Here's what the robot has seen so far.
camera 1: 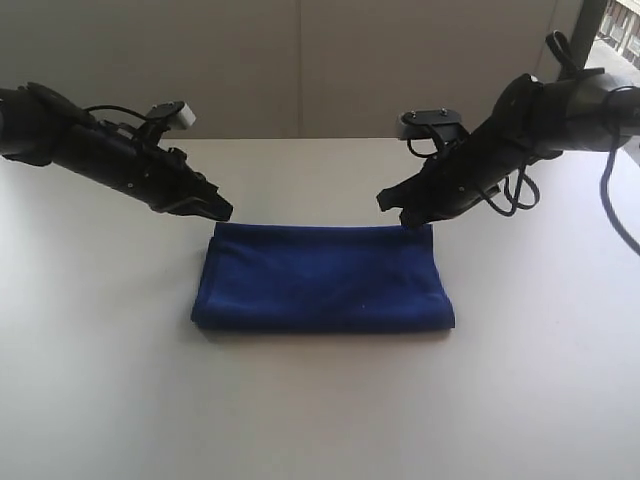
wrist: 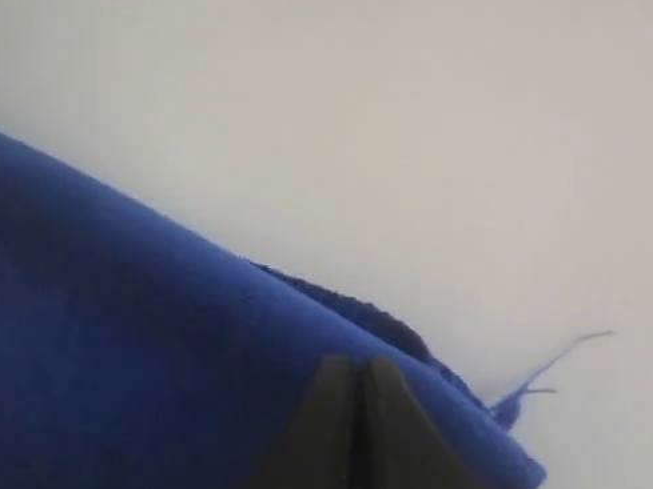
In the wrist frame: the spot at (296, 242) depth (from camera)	6.5 inches
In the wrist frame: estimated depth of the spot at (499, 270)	6.1 inches
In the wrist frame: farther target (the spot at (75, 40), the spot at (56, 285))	the spot at (75, 40)
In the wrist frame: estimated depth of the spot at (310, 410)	3.7 inches
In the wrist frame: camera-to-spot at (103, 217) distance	6.2 inches
